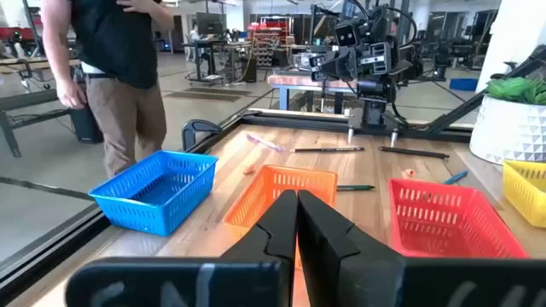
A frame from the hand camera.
For the fingertips to be even with the blue bin seen at (135, 205), the arm must advance 193 millimeters.
Measured left/right from the fingertips, the orange bin seen at (275, 179) sits 10 millimeters to the left.
In gripper coordinates, the vertical delta from the gripper's pointing axis to the blue bin seen at (135, 205) is 114 millimeters down.
Depth-wise, along the approach, the orange bin seen at (275, 179) lies in front of the fingers by 281 millimeters.
The arm's lateral step to align the jaws with the blue bin seen at (135, 205) is 179 millimeters to the left.
